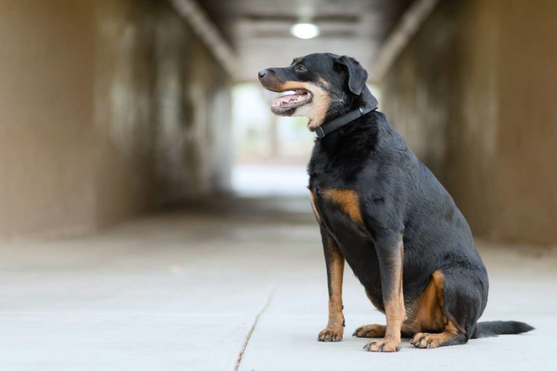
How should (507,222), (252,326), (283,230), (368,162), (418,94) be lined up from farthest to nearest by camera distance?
(418,94) → (283,230) → (507,222) → (252,326) → (368,162)

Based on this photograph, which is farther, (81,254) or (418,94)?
(418,94)

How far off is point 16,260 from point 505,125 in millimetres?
6077

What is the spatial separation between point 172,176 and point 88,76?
6.59m

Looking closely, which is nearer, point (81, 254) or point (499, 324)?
point (499, 324)

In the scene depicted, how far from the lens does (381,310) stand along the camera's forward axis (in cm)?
397

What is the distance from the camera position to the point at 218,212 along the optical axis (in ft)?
50.7

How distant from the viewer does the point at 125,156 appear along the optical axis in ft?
43.7

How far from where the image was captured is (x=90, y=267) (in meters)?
7.51

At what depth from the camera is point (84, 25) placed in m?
11.0

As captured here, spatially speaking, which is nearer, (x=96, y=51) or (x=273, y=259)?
(x=273, y=259)

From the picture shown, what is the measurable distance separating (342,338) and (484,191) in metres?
7.37

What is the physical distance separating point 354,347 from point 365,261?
0.41 metres

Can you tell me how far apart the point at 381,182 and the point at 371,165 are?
10cm

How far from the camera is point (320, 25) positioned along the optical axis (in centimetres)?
1911

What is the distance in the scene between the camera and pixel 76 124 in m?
10.9

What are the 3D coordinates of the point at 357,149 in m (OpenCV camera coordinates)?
(0.37, -0.17, 3.83)

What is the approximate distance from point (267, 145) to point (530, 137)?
44.6m

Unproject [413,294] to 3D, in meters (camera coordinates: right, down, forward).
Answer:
(0.65, 0.52, 3.88)

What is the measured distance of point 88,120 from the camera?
11.2 m

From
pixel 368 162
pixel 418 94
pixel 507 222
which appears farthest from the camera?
pixel 418 94

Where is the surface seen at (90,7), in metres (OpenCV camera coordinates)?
(-2.60, -2.46, 11.21)

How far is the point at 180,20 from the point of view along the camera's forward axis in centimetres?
1822
